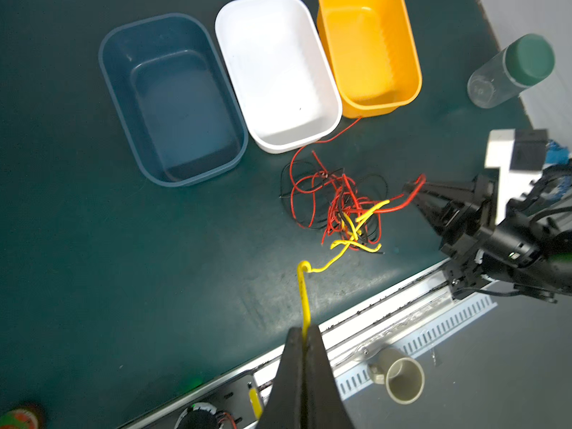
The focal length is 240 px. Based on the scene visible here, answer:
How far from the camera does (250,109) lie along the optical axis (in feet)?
1.464

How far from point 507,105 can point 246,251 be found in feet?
2.115

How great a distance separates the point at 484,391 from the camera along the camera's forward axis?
1.486 ft

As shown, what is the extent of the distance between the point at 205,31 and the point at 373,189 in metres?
0.383

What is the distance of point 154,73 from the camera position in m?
0.431

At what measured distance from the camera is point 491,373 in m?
0.456

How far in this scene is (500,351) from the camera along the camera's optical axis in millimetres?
462

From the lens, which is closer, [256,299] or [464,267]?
[256,299]

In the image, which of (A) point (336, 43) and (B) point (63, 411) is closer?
(B) point (63, 411)

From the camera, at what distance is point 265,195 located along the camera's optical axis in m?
0.442

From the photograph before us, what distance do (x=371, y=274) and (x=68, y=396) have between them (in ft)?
1.698

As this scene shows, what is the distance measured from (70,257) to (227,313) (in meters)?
0.260

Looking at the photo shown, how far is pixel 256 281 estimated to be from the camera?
0.430 metres

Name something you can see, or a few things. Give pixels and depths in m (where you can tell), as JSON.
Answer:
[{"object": "white tray", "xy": [281, 73], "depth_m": 0.457}, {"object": "yellow cable", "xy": [304, 297]}]

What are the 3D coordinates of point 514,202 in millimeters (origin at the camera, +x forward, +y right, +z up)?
(252, 255, 13)

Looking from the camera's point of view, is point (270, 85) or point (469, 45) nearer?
point (270, 85)

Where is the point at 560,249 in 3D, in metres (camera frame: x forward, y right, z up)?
(0.225, 0.274, -0.033)

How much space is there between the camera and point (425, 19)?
50.2 cm
